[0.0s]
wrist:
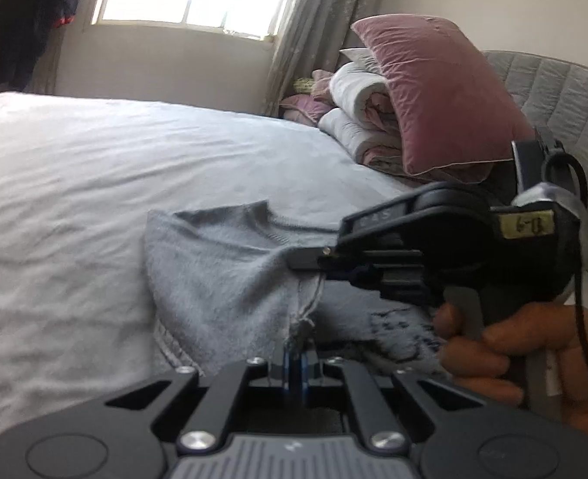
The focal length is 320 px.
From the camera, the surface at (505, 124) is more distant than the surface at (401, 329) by forty-one centimetres.
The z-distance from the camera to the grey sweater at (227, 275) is twenty-one centimetres.
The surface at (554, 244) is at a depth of twelve centimetres.
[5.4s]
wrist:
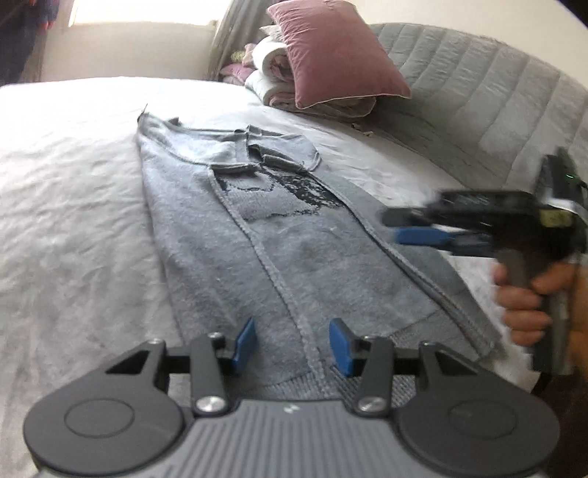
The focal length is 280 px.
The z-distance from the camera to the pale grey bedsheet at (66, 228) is seventeen centimetres.
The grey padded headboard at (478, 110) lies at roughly sixty-seven centimetres from the camera.
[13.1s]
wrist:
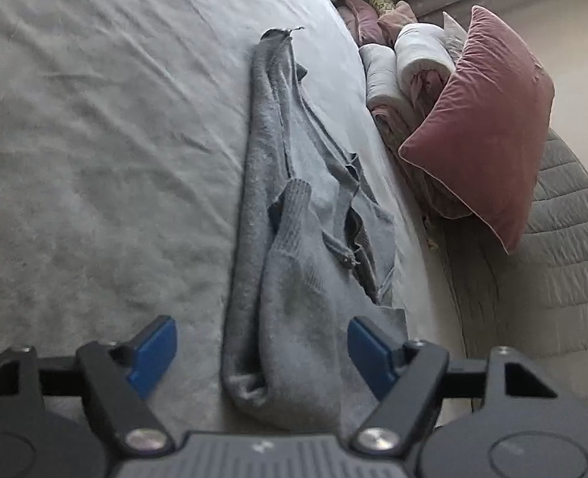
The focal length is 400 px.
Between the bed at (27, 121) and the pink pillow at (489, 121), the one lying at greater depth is the pink pillow.
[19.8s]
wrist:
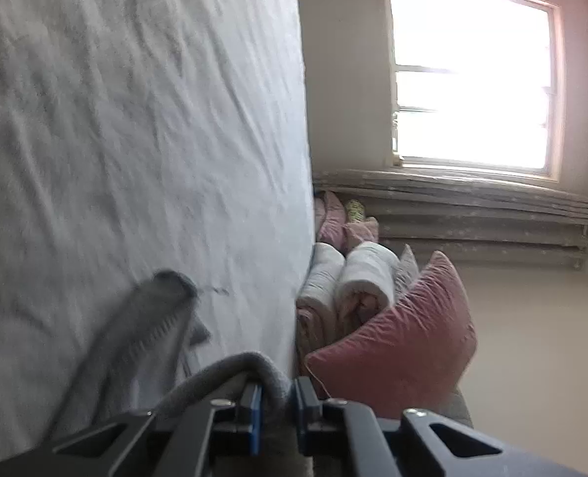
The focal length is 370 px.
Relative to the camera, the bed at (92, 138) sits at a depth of fifteen centimetres.
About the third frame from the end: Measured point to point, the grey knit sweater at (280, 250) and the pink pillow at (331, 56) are eighty-three centimetres apart.
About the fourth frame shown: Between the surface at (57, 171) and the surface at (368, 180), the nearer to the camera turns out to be the surface at (57, 171).
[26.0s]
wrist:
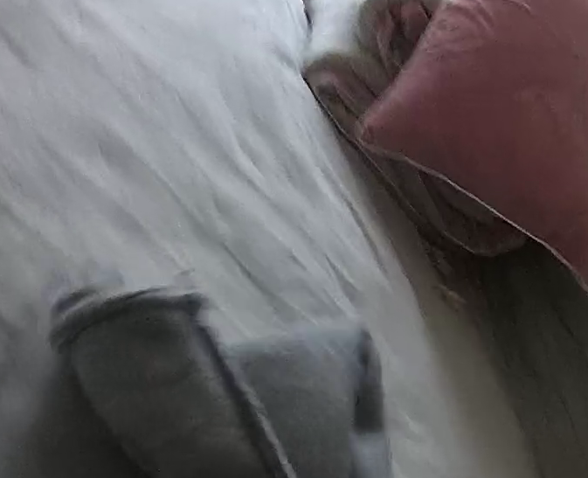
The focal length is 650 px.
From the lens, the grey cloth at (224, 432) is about fifteen centimetres away.
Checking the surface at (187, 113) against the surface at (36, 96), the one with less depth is the surface at (36, 96).
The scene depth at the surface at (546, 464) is eighty-four centimetres.
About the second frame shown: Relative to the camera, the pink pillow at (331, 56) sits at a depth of seventy-one centimetres.
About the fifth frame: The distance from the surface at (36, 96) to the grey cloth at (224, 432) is twenty-three centimetres.
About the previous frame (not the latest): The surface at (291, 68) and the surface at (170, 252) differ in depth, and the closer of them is the surface at (170, 252).
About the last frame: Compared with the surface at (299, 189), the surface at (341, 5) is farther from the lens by fifty-eight centimetres.
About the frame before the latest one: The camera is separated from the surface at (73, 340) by thirteen centimetres.
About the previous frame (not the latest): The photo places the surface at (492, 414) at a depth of one hundred twenty-six centimetres.
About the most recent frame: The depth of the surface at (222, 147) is forty-nine centimetres.
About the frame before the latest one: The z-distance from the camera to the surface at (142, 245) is twenty centimetres.
